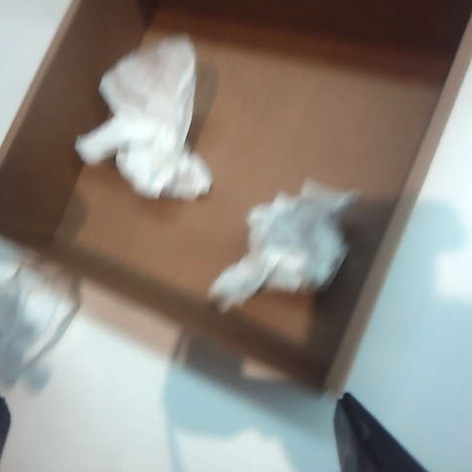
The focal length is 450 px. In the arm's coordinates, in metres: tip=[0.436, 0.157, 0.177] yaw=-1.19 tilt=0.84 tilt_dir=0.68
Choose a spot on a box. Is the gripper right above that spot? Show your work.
Box: at (333, 92)
Spot straight below the gripper: (268, 380)
Gap right in the picture ≈ 0.029 m
Gap up in the picture ≈ 0.150 m
Picture right, in the arm's axes = (cos(yaw), sin(yaw)) = (cos(-1.19), sin(-1.19)) = (0.372, -0.928)
Picture up, in the arm's axes = (-sin(yaw), cos(yaw)) = (0.928, 0.372)
Move = gap right · picture right + gap up · picture up = 0.029 · (0.372, -0.928) + 0.150 · (0.928, 0.372) = (0.150, 0.029) m
New position = tip + move = (0.436, 0.157) + (0.150, 0.029) = (0.586, 0.186) m
Length of the move = √(0.150² + 0.029²) = 0.153 m
Lined up (within 0.02 m)? 0.153 ≥ 0.02, so no
